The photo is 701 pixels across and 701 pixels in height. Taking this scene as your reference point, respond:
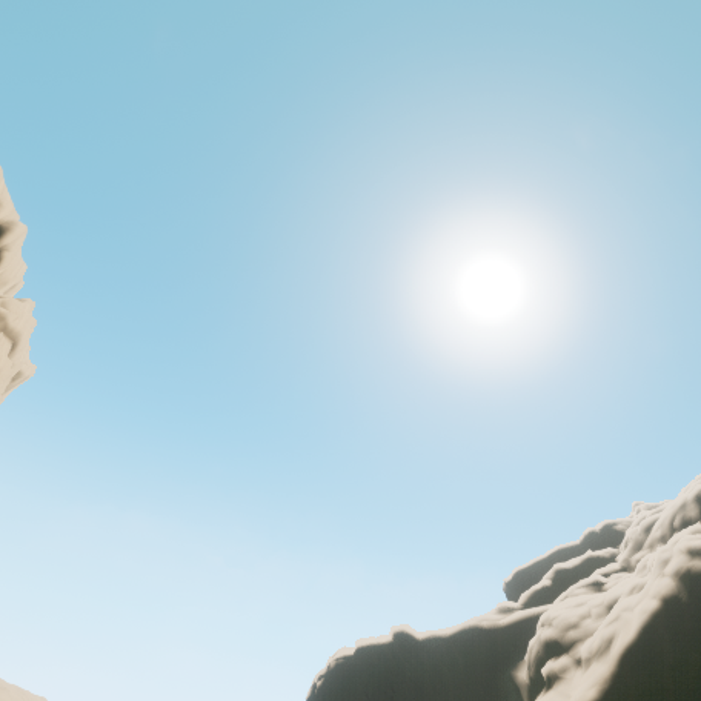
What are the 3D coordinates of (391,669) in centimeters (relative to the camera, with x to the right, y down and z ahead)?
(358, 2852, 4276)

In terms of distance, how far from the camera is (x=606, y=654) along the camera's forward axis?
1053 inches

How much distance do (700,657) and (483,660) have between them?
1751 cm

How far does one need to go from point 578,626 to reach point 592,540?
72.0ft

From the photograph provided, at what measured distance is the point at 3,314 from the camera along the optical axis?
28417mm

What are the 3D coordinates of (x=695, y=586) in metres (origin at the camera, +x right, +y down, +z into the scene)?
(19.14, 13.21, 27.17)

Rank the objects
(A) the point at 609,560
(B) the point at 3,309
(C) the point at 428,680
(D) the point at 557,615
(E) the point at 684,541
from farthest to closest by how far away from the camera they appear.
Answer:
1. (A) the point at 609,560
2. (C) the point at 428,680
3. (D) the point at 557,615
4. (E) the point at 684,541
5. (B) the point at 3,309

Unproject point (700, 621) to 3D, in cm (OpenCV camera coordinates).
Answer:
(1818, 1422, 2539)

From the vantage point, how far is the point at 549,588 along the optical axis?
43.0 meters

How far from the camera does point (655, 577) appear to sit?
29.8 m

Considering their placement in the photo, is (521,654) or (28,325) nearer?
(28,325)

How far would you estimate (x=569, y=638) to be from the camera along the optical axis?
103ft

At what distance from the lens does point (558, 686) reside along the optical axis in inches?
1103

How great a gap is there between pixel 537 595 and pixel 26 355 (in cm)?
4519

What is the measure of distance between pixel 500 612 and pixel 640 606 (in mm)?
15893

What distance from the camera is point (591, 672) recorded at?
26.5 metres

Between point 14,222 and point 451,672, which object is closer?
point 14,222

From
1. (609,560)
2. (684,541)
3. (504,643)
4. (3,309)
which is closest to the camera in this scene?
(3,309)

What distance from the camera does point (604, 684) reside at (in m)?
24.8

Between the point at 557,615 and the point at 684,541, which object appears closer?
the point at 684,541

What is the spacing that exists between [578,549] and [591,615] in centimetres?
2228

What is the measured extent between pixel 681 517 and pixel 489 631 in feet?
56.4

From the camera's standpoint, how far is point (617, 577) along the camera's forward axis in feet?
128
